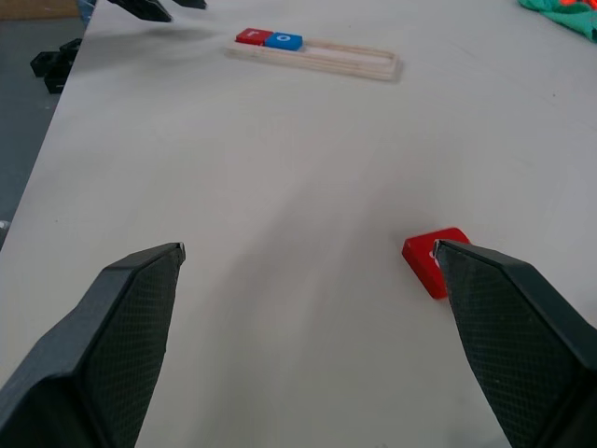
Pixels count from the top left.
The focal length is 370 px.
In this image, is the surface at x=290, y=400 over 20 cm away from the camera? Yes or no?
No

How far into the scene is the surface at x=372, y=212, counting from the camera?
Around 19.5 cm

Can you tell me whether the surface at x=419, y=239 or the surface at x=516, y=368 is closer to the camera?
The surface at x=516, y=368

